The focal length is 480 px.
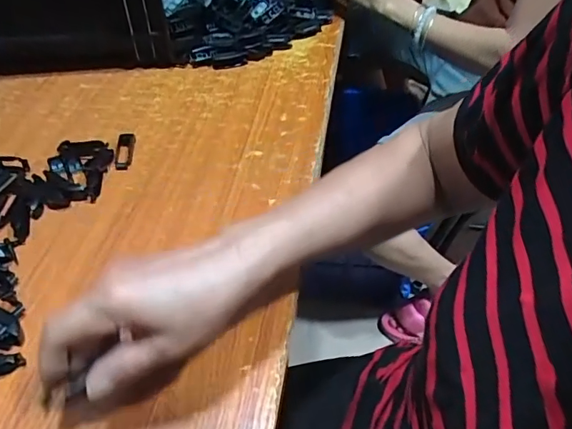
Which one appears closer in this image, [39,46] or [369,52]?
[39,46]

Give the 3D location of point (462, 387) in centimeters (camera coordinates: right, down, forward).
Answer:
(9.5, 9.3, 25.8)

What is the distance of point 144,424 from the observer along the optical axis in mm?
343

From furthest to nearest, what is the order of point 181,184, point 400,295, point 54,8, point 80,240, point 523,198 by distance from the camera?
point 400,295 → point 54,8 → point 181,184 → point 80,240 → point 523,198

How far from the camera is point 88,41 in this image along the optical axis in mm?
618

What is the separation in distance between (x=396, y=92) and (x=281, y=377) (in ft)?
3.110

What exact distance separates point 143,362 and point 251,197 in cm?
23.0

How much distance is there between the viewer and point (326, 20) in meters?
0.728

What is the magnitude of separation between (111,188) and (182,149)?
0.092 metres

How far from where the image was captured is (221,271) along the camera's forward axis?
0.306 metres

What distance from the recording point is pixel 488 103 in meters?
0.312

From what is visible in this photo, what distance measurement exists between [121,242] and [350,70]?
762mm

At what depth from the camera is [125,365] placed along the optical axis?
0.976ft

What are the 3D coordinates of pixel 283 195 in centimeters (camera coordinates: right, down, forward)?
(-0.2, -1.9, 49.4)

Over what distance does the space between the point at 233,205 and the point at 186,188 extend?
56mm

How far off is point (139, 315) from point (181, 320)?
0.025 metres

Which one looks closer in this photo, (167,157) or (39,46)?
(167,157)

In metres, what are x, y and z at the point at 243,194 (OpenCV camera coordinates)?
(-0.044, -0.021, 0.493)

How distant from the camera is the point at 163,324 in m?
0.292

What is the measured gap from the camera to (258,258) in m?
0.318

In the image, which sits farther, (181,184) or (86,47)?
(86,47)

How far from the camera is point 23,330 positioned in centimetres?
38.8

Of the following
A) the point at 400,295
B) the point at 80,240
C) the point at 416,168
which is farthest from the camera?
the point at 400,295
